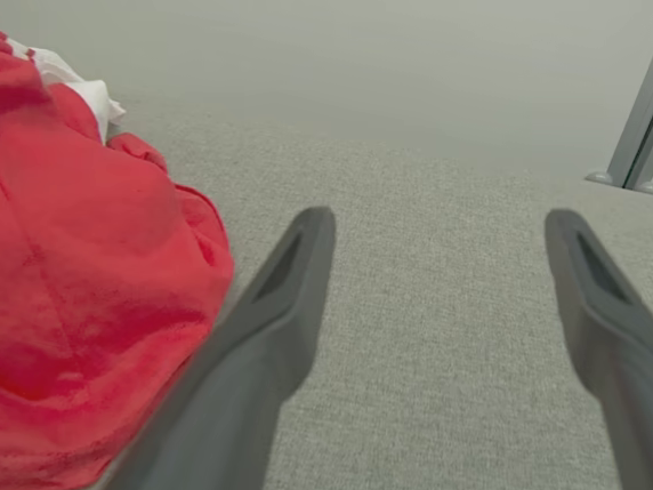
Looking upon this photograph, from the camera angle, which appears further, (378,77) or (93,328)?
(378,77)

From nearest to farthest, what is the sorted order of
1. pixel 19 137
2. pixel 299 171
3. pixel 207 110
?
pixel 19 137 → pixel 299 171 → pixel 207 110

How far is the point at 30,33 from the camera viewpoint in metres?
0.802

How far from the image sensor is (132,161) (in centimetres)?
25.7

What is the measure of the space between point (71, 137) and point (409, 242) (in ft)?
0.558

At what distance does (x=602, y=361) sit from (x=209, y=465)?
0.050 meters

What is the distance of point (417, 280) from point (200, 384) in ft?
0.731

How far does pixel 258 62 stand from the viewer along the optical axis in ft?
2.417

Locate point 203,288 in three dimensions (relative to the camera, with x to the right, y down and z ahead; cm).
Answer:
(-4.7, 1.7, 24.1)

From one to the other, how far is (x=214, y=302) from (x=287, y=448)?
6.4 centimetres

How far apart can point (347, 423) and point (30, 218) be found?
13.4cm

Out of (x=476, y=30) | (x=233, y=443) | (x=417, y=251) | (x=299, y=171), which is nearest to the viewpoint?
(x=233, y=443)

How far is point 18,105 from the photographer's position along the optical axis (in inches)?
10.37

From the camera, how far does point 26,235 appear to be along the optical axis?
0.699 feet

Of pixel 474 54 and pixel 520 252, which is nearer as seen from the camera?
pixel 520 252

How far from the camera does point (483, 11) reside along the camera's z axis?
0.617m

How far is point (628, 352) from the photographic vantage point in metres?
0.067

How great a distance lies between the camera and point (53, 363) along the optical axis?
0.216m

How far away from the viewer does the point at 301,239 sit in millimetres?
96

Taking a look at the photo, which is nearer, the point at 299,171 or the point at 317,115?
the point at 299,171

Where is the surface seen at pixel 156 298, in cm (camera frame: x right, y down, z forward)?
(-6.1, 1.9, 22.9)

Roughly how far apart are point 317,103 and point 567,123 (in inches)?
12.94

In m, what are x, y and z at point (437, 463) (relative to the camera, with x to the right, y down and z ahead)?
(0.041, 0.081, 0.212)
